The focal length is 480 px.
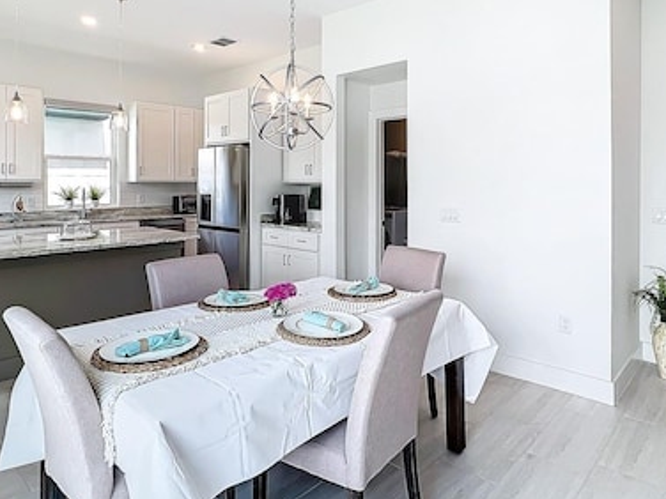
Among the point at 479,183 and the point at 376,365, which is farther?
the point at 479,183

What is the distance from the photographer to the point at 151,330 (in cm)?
205

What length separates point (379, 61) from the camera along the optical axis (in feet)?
12.9

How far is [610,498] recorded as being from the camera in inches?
86.5

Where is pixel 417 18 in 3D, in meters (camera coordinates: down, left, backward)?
(-1.89, -0.69, -3.62)

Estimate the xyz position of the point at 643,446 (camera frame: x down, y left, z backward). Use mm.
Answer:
(988, -1600, -2558)

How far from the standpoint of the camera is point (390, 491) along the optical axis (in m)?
2.31

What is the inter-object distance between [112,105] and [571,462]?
625 centimetres

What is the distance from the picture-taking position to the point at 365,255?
5043mm

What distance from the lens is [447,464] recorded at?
248 centimetres

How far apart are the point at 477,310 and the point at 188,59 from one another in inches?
192

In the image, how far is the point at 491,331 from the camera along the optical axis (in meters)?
3.54

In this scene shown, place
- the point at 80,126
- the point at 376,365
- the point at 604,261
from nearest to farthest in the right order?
the point at 376,365
the point at 604,261
the point at 80,126

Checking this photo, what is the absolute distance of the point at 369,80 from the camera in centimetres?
454

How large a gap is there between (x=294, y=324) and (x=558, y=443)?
164 centimetres

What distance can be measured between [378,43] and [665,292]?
9.50 feet

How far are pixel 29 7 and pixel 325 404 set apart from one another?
4.63 m

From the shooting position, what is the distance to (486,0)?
126 inches

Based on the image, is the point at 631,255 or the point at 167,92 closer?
the point at 631,255

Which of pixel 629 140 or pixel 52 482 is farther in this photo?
pixel 629 140

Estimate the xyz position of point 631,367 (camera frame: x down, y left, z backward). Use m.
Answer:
(0.79, -2.09, -3.40)

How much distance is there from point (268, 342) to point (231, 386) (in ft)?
1.17

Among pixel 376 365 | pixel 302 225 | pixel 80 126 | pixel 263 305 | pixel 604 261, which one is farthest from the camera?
pixel 80 126
